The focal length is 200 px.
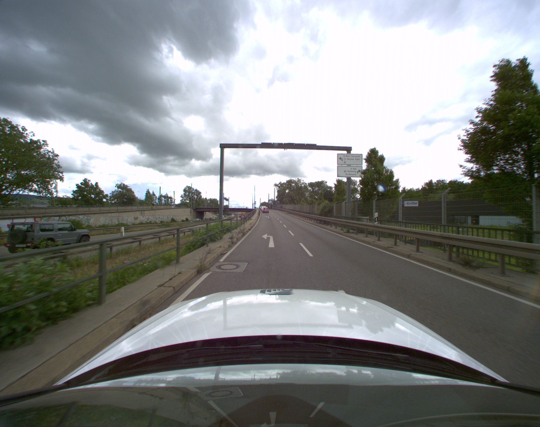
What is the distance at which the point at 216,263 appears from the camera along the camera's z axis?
20.2 ft

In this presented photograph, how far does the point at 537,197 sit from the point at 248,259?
756 centimetres

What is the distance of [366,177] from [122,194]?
236ft

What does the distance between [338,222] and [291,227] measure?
4.65 meters

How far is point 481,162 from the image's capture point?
544 cm

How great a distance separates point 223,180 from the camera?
57.2 ft

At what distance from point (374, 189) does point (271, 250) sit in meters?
8.14

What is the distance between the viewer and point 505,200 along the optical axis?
18.0 ft

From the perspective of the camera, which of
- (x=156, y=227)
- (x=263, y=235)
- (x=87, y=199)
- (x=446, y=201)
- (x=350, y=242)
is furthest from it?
(x=87, y=199)

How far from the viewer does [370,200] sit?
14.0 m

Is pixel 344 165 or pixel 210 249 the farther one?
pixel 344 165

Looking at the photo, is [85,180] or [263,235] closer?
[263,235]

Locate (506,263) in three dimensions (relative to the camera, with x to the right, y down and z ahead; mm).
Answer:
(5867, 1270, 5087)

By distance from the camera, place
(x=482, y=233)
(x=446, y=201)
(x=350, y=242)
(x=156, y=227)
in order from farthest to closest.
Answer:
(x=156, y=227)
(x=350, y=242)
(x=446, y=201)
(x=482, y=233)

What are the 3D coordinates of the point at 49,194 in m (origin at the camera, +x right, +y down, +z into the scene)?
(-41.20, -3.23, 37.14)

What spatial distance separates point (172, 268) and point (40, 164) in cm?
4943

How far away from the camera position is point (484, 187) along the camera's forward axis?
19.8 ft

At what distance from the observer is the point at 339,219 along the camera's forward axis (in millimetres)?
15543

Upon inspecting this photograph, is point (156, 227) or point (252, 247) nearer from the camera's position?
point (252, 247)

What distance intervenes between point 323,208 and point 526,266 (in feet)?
58.2

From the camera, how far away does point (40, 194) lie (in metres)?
35.4

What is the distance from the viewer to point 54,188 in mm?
36269

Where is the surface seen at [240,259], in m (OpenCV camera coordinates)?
(-1.09, 1.52, 6.67)
